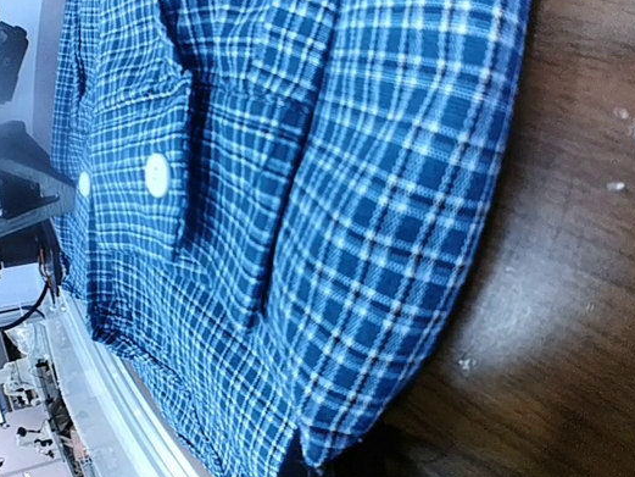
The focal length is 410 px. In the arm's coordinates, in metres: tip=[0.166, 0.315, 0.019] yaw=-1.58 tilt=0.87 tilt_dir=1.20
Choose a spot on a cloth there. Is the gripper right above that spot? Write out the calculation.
Cloth there: pixel (333, 414)
Spot straight below the gripper: (344, 432)
Error right in the picture ≈ 0.016 m (measured parallel to the ground, though from here the point appears left of the landing spot)
Error up in the picture ≈ 0.023 m
Picture right, in the arm's axes = (cos(yaw), sin(yaw)) = (cos(-1.58), sin(-1.58)) = (-0.009, -1.000)
Picture up, in the arm's axes = (-sin(yaw), cos(yaw)) = (1.000, -0.009)
Move = error right × picture right + error up × picture up = 0.016 × (-0.009, -1.000) + 0.023 × (1.000, -0.009) = (0.023, -0.016) m
Target = tip + move = (0.166, 0.315) + (0.023, -0.016) = (0.189, 0.299) m
Length of the move = √(0.023² + (-0.016)²) = 0.028 m
Lined up (within 0.02 m)? 0.028 ≥ 0.02, so no
